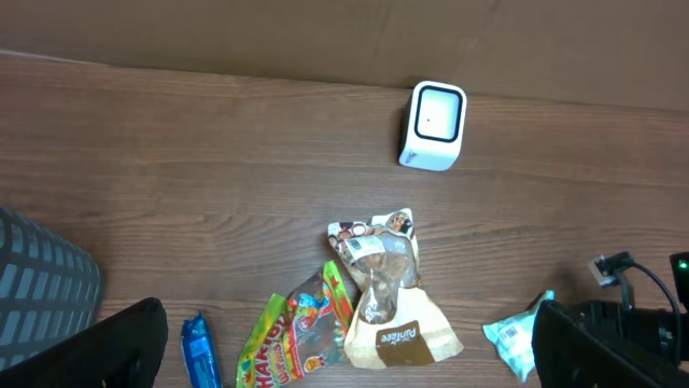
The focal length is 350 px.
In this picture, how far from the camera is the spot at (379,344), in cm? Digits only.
46.5
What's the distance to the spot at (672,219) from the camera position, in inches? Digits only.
25.4
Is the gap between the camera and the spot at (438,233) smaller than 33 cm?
no
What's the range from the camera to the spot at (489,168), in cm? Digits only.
62.3
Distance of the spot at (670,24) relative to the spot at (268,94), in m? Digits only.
0.627
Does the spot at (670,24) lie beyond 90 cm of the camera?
no
